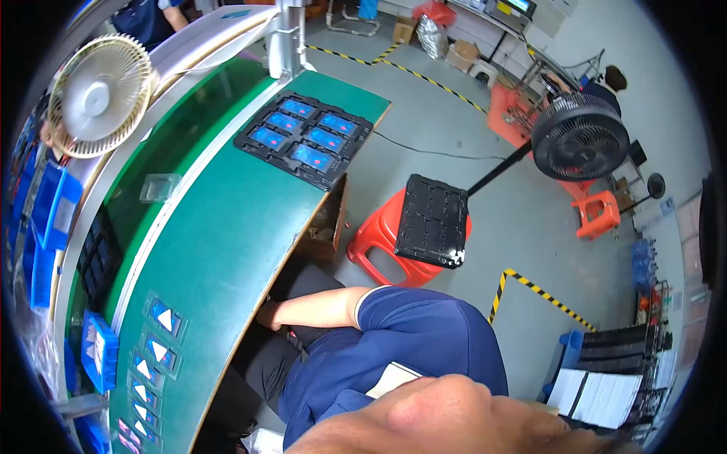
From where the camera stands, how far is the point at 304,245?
96.5 cm

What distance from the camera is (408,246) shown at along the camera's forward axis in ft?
2.22

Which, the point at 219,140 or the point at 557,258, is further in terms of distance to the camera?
the point at 557,258

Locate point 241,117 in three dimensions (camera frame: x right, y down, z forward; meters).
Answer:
(-0.302, -0.287, 0.483)

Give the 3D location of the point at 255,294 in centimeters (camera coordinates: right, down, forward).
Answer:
(-19.6, 11.9, 39.1)

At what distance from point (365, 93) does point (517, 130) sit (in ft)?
6.47

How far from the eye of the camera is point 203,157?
44.3 centimetres

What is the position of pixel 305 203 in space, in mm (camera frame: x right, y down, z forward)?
(-109, -53, 451)

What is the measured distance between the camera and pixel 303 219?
443 millimetres

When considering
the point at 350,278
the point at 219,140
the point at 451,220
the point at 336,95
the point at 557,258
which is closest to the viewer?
the point at 219,140

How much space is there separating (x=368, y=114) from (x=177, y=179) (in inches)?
19.82

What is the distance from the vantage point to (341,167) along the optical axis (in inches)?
18.97

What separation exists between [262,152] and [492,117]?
207.5 cm

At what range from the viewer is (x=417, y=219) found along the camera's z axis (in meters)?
0.71

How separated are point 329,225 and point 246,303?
24.92 inches

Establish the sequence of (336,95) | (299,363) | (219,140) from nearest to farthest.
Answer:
(299,363)
(219,140)
(336,95)

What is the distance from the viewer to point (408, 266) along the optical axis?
781mm

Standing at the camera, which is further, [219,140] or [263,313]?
[263,313]

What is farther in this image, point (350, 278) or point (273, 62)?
point (350, 278)

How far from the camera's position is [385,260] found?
3.717ft

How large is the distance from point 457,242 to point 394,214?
225 mm

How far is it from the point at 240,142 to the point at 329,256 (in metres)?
0.69

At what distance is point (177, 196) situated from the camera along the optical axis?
0.42 metres
